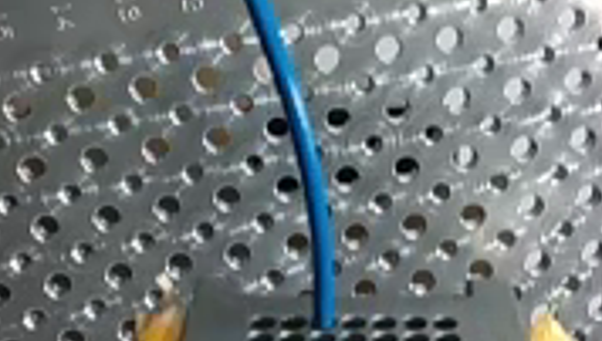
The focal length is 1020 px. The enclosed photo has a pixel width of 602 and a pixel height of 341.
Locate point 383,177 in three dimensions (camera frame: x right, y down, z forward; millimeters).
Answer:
(28, 2, 337)

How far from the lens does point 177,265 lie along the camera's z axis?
0.343m

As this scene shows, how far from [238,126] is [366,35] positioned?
5.1 centimetres

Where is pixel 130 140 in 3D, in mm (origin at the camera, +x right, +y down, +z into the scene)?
(-55, -10, 331)

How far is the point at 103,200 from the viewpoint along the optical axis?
1.098 feet

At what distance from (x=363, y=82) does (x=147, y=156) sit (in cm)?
7.5

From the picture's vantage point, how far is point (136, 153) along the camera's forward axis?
332 millimetres

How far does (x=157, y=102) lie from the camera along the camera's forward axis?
33.0cm

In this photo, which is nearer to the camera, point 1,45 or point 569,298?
point 1,45

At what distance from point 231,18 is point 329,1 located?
32mm

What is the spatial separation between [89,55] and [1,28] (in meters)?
0.028

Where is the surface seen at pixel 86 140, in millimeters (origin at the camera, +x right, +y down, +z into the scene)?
(-69, -10, 331)

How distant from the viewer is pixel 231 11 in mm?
325

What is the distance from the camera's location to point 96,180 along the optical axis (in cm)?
33.3

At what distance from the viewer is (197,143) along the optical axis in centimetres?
33.2

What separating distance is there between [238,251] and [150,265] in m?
0.029

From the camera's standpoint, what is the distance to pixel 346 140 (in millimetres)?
334

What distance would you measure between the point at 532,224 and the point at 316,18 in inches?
3.95

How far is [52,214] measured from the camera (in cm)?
33.5
